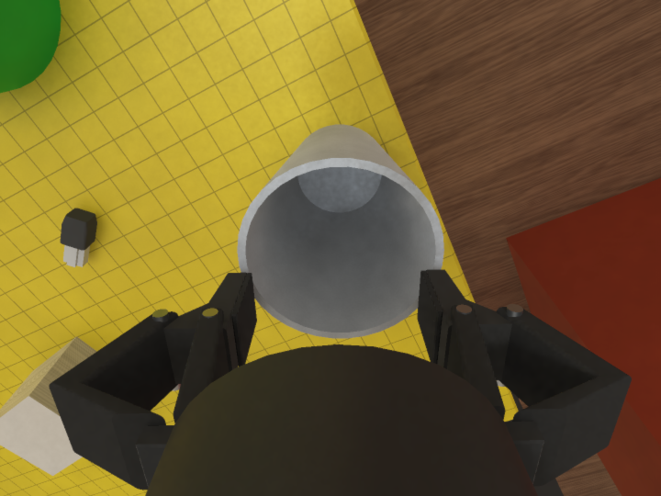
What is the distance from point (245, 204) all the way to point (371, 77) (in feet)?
0.330

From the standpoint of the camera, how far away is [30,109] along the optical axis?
234mm

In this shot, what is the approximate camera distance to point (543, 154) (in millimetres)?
1124

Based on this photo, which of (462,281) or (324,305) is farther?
(462,281)

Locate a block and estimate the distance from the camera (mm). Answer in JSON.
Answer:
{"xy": [39, 413], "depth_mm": 268}

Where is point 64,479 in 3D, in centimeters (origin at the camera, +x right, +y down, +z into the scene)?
(-23.7, 20.6, 38.7)

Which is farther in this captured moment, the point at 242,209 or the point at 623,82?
the point at 623,82

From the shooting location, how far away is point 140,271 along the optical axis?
282 millimetres

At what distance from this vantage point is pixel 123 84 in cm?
22.7

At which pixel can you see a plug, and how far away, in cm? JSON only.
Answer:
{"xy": [78, 236], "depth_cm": 25.4}

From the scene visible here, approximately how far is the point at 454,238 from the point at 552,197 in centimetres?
27.7

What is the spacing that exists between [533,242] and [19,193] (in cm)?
116.4

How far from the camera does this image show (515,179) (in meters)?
1.157

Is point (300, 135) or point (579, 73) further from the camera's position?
point (579, 73)

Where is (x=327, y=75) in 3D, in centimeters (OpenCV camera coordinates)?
(-0.2, -8.8, 22.3)

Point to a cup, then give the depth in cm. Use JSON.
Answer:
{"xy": [340, 238], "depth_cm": 23.3}

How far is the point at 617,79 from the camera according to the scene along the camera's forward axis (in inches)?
40.73

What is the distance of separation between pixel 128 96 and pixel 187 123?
1.26 inches

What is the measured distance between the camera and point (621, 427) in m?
0.824

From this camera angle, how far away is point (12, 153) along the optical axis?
0.805 ft
